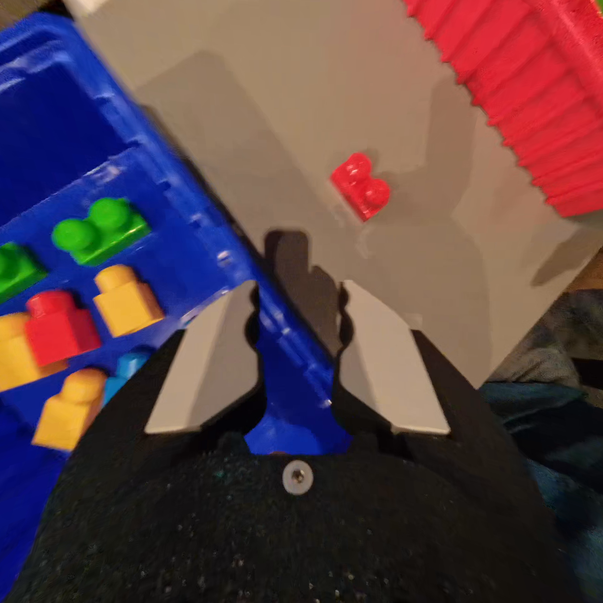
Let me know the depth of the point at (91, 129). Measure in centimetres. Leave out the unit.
20.9

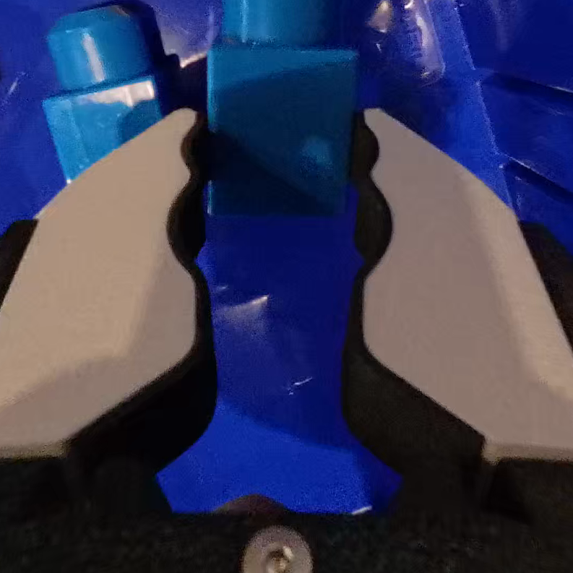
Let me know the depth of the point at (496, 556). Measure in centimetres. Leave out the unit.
5.6

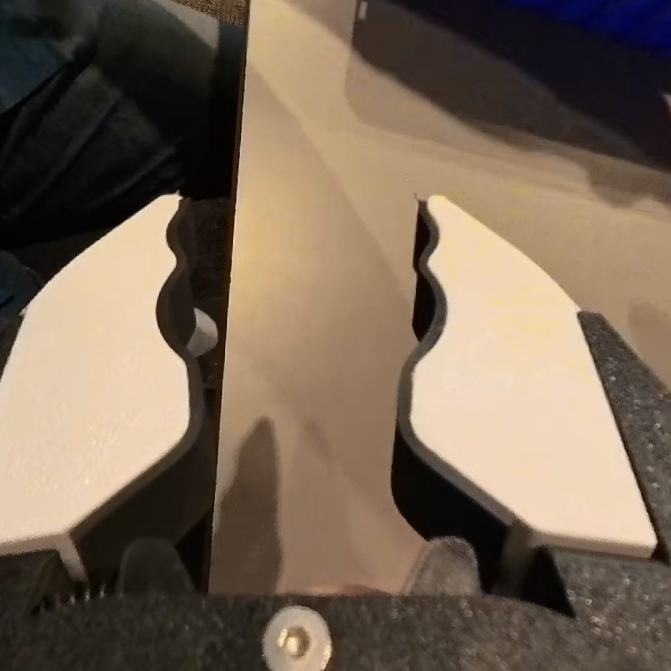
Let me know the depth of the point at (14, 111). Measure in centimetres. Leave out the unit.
42.3

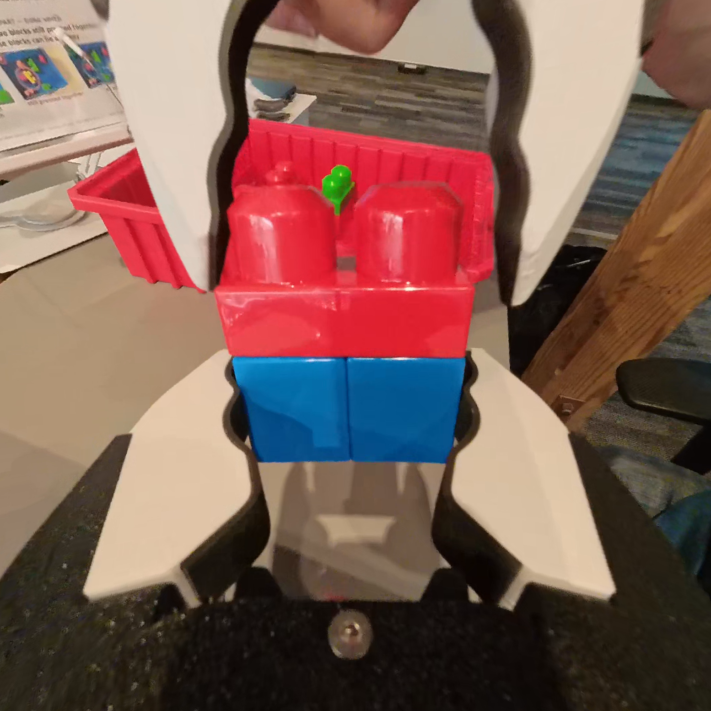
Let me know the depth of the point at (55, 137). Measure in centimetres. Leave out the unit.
41.0

